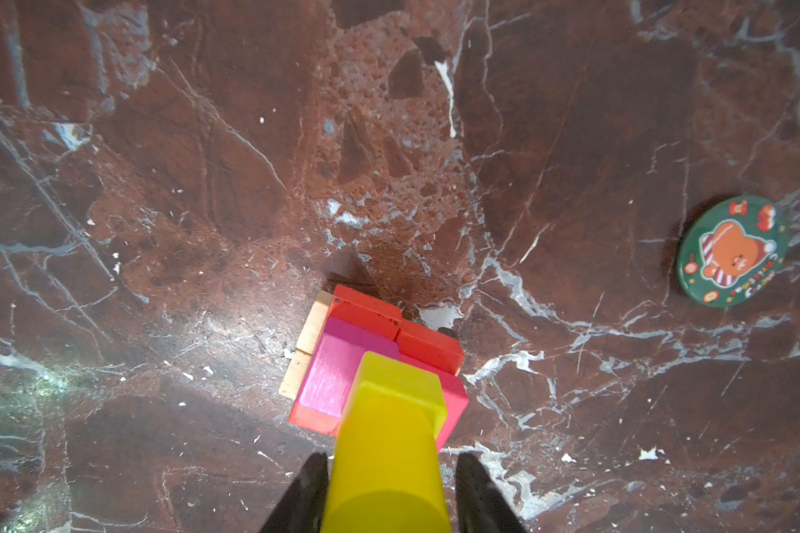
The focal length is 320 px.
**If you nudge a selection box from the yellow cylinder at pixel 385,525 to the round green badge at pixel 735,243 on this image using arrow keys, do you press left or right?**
right

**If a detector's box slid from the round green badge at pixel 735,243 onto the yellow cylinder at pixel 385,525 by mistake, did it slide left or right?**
left

